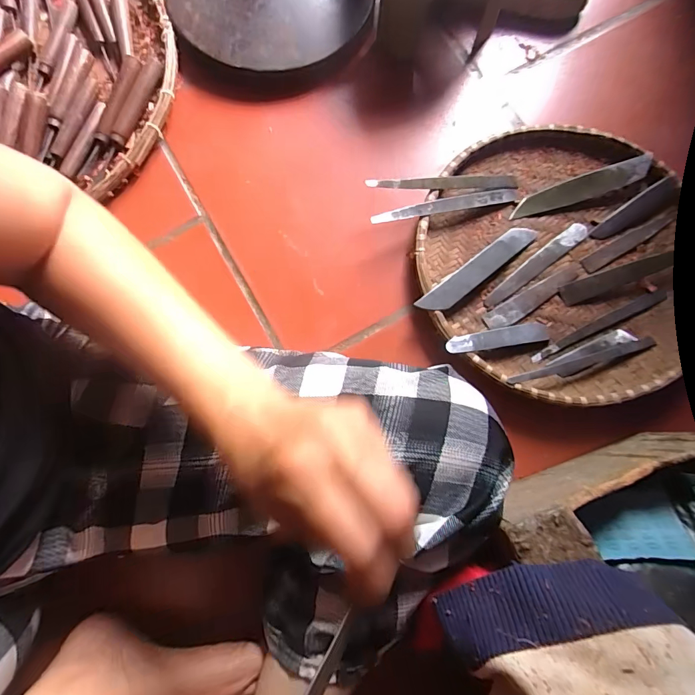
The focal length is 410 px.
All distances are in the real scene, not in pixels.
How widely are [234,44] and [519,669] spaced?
671mm

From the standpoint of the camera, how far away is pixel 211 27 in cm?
50.7

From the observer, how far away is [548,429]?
45.9 centimetres

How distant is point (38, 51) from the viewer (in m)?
0.527

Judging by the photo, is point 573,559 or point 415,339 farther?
point 415,339

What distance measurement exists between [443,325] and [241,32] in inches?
17.14

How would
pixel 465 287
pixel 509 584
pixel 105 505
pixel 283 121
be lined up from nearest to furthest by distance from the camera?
pixel 509 584, pixel 105 505, pixel 465 287, pixel 283 121

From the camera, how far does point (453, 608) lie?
11.93 inches

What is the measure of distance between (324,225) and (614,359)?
1.197 feet

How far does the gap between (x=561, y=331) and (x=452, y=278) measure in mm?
140

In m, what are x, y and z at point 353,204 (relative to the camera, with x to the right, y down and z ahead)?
(0.008, -0.176, 0.508)

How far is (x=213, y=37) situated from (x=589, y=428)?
636 millimetres

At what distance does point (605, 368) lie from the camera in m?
0.456

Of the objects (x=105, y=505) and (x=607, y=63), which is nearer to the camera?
(x=105, y=505)

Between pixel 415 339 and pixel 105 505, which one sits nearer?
pixel 105 505

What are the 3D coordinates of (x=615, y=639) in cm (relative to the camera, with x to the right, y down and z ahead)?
(16.4, 17.9, 25.3)

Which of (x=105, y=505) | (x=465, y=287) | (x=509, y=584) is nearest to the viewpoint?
(x=509, y=584)

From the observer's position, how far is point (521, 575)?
0.962ft

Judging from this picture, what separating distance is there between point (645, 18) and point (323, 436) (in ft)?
2.379

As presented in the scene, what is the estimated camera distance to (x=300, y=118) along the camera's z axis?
52.6cm

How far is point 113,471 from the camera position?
324 millimetres

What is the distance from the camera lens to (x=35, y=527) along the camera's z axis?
30.4 cm

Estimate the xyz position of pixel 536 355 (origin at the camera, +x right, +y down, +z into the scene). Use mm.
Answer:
(212, 9, 464)
